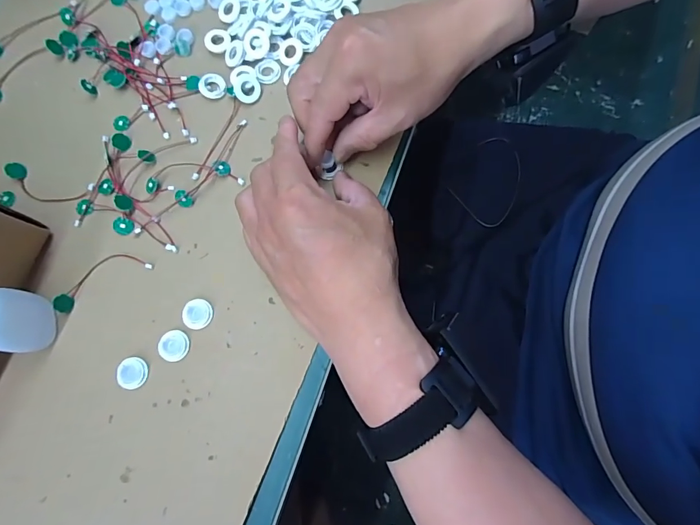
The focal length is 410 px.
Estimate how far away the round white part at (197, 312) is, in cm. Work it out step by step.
Endpoints: (198, 298), (198, 330)
Physical span ≈ 2.5 cm
Span in the image = 330 − 298 = 32 px
Depth = focal length × physical span ÷ span in the image = 410 × 2.5 ÷ 32 = 32.0 cm
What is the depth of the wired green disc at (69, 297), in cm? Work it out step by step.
Endpoints: (52, 306), (141, 259)
Physical span ≈ 8.0 cm
Span in the image = √((141 − 52)² + (306 − 259)²) = 101 px
Depth = focal length × physical span ÷ span in the image = 410 × 8.0 ÷ 101 = 32.5 cm
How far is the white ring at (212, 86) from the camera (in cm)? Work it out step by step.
Endpoints: (198, 86), (226, 86)
Physical span ≈ 2.5 cm
Span in the image = 226 − 198 = 28 px
Depth = focal length × physical span ÷ span in the image = 410 × 2.5 ÷ 28 = 36.6 cm
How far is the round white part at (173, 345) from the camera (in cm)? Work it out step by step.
Endpoints: (173, 329), (173, 362)
Physical span ≈ 2.5 cm
Span in the image = 362 − 329 = 33 px
Depth = focal length × physical span ÷ span in the image = 410 × 2.5 ÷ 33 = 31.1 cm
